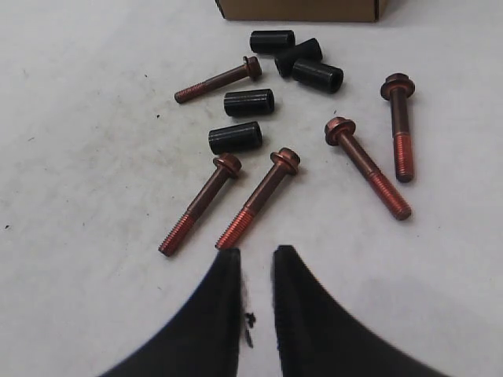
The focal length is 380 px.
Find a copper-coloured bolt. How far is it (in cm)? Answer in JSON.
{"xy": [339, 129], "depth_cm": 21.6}
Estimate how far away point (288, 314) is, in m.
0.090
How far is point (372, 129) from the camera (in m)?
0.225
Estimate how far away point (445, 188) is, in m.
0.192
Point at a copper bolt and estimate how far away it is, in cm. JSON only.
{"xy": [228, 164], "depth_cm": 22.5}
